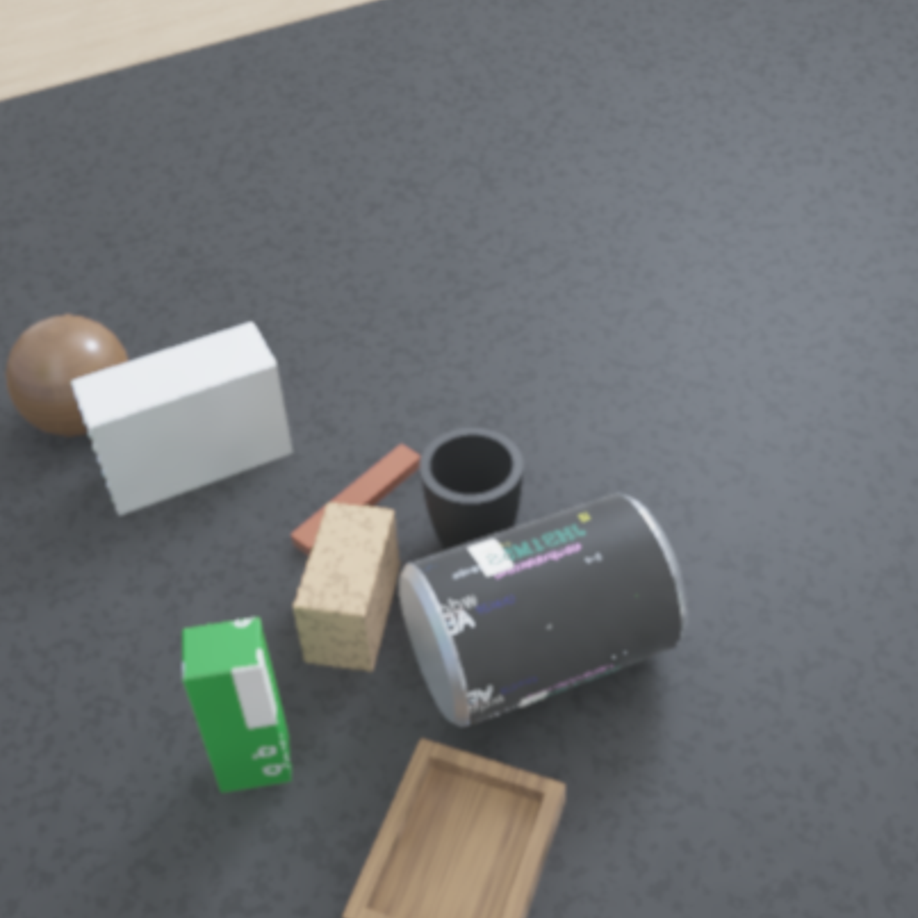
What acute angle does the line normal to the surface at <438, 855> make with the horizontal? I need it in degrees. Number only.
90
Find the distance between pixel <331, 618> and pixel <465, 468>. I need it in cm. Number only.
11.3
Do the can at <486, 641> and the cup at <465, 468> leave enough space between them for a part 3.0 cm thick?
no
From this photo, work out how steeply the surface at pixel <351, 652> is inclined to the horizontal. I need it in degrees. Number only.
90
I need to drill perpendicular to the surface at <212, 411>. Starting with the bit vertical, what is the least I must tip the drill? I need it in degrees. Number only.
90
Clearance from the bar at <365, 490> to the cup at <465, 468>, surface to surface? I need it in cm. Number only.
3.6
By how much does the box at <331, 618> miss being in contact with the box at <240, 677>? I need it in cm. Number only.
3.8
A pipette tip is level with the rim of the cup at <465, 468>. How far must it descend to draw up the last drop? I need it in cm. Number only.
4.9
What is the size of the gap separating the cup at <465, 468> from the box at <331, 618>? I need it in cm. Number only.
1.7
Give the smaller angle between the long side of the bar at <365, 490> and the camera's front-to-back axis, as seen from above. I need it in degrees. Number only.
43
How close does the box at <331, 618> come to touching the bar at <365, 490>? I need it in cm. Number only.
1.1
